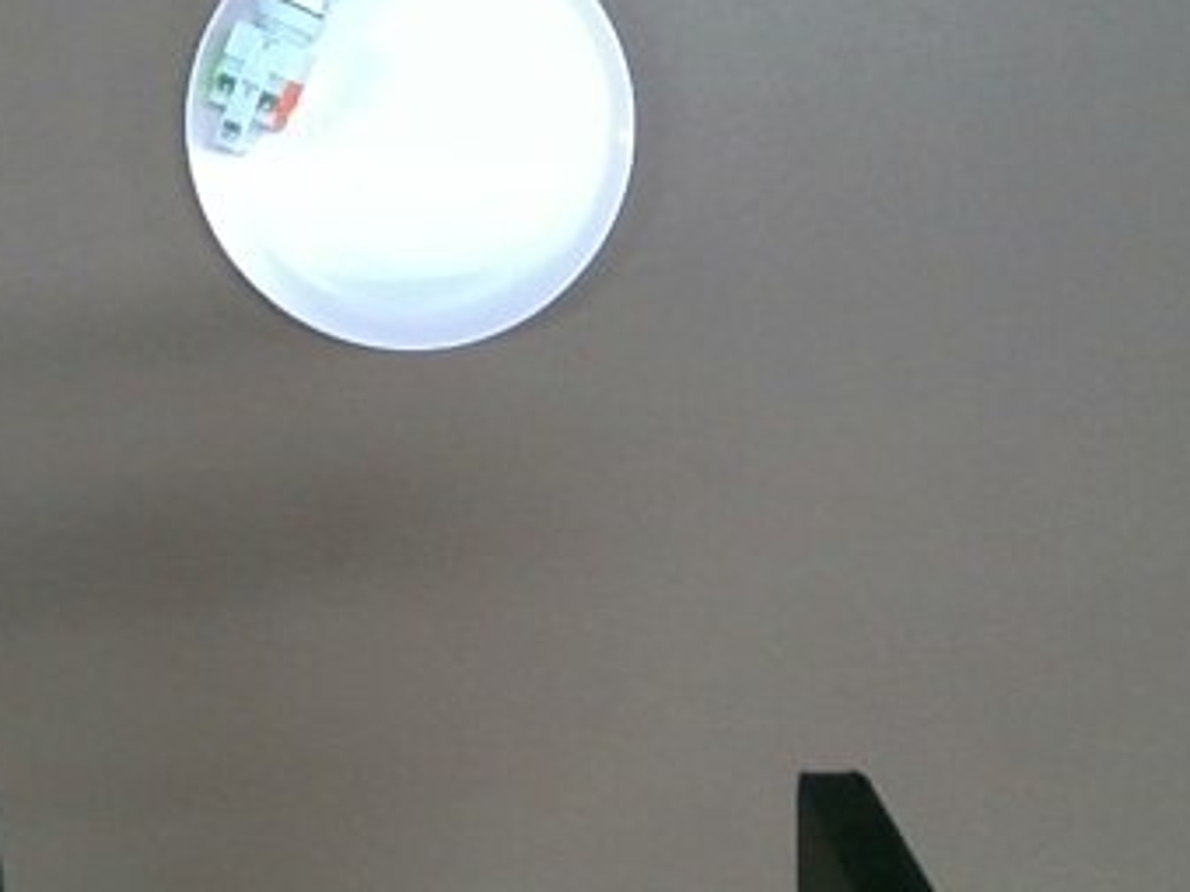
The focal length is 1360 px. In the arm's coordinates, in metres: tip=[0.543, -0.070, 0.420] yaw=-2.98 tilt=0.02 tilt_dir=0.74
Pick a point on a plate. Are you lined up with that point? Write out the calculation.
Plate: at (460, 183)
Going straight down, the gripper lands at: (472, 326)
Error right in the picture ≈ -0.005 m
Error up in the picture ≈ 0.060 m
Picture right, in the arm's axes = (cos(yaw), sin(yaw)) = (cos(-2.98), sin(-2.98)) = (-0.987, -0.161)
Picture up, in the arm's axes = (-sin(yaw), cos(yaw)) = (0.161, -0.987)
Move = error right · picture right + error up · picture up = -0.005 · (-0.987, -0.161) + 0.060 · (0.161, -0.987) = (0.015, -0.058) m
Target = tip + move = (0.543, -0.070) + (0.015, -0.058) = (0.558, -0.128) m
Distance to move = √(0.015² + (-0.058)²) = 0.060 m
Lined up (within 0.02 m)? 0.060 ≥ 0.02, so no
